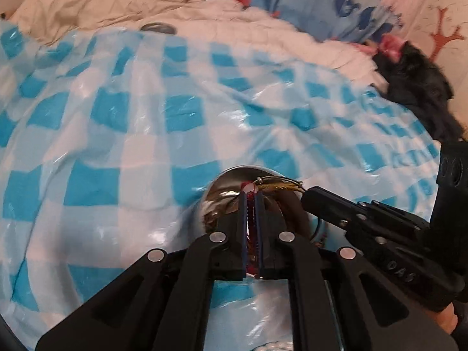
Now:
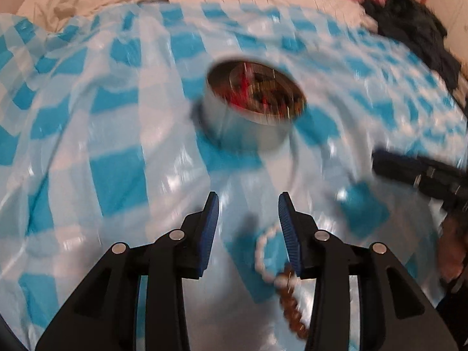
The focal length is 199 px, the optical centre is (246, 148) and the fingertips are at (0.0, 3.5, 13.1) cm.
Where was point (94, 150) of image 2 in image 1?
[71, 253]
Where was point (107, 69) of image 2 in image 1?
[84, 140]
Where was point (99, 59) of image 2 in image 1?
[79, 119]
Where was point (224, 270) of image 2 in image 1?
out of view
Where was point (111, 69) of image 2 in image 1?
[90, 138]
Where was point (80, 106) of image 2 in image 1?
[52, 189]
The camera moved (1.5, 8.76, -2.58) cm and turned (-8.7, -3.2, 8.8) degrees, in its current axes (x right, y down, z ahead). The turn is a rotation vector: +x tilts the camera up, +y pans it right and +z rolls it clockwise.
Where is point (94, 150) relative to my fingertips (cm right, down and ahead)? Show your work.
Same point in image 1: (71, 253)
Lens distortion: too large to triangulate
Depth ≈ 14.0 cm
Right of the camera ≈ -13.7 cm
Down from the camera ≈ 0.2 cm
Offset = (right, down, depth) - fingertips = (-13.7, 0.2, 14.0) - (0.0, 3.5, 13.1) = (-13.7, -3.3, 0.9) cm
Between the fingers? no
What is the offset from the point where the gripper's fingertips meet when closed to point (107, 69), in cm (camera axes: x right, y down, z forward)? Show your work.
Same point in image 1: (84, 140)
Lens distortion: too large to triangulate
Depth ≈ 18.7 cm
Right of the camera ≈ -17.3 cm
Down from the camera ≈ -9.7 cm
Offset = (right, down, depth) - fingertips = (-17.3, -9.7, 18.7) - (0.0, 3.5, 13.1) = (-17.3, -13.2, 5.6) cm
Between the fingers? no
